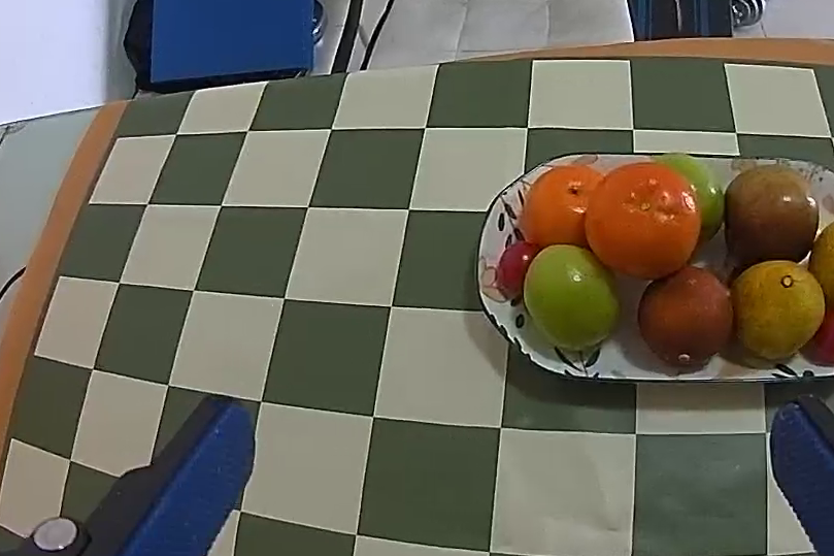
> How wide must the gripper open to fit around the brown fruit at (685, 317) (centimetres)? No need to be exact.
5 centimetres
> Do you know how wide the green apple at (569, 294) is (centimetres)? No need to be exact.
6 centimetres
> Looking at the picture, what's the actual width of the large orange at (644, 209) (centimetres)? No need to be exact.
6 centimetres
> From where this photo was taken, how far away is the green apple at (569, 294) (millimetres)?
340 millimetres
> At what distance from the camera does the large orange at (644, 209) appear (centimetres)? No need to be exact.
32 centimetres
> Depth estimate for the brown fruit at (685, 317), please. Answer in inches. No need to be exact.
13 inches
